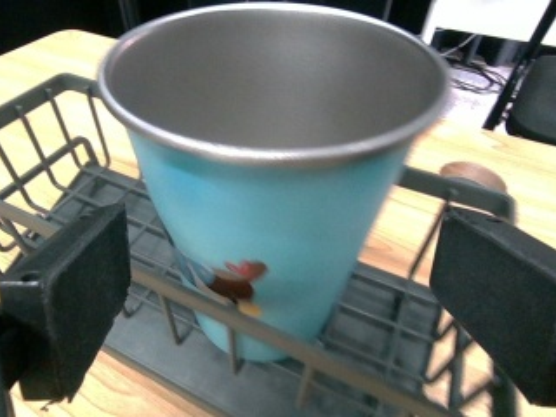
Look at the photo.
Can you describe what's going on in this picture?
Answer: A blue metal cup with a silver rim is in a dark wire basket on a light wooden table. Black gripper fingers reach in from the left and right edges. Behind the table there are some cables on the floor and part of a black chair.
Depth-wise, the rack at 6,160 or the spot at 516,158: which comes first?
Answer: The rack at 6,160
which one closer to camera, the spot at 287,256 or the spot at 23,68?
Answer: The spot at 287,256
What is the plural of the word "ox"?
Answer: Oxen
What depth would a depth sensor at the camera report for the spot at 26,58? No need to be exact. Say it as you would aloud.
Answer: Four hundred forty-seven millimetres
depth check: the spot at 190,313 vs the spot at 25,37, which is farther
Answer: The spot at 25,37
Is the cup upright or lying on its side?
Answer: Upright
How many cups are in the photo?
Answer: One
